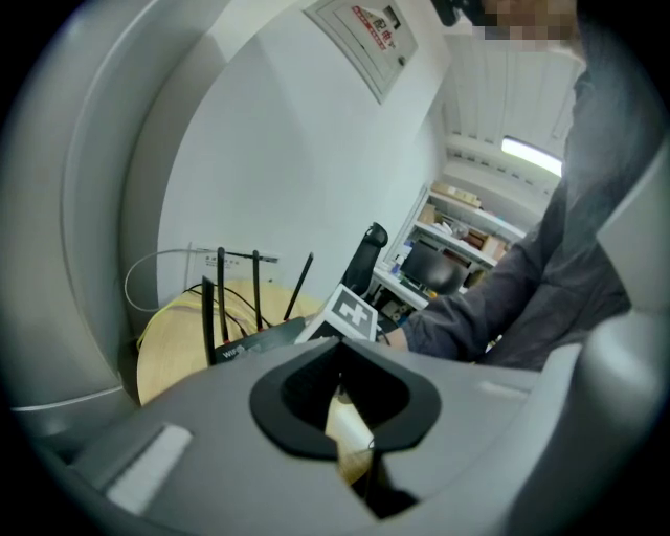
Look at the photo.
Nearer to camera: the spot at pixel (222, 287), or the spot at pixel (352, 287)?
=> spot at pixel (222, 287)
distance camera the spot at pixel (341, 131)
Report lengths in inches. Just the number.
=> 18.8
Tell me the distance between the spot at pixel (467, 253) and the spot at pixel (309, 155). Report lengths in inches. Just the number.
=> 73.3
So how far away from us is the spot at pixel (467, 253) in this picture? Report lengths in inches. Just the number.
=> 57.9
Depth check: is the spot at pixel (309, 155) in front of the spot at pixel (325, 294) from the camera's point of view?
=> Yes
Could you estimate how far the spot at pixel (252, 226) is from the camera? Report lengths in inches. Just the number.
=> 18.3
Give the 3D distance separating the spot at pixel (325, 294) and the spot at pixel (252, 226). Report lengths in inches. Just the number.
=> 24.2
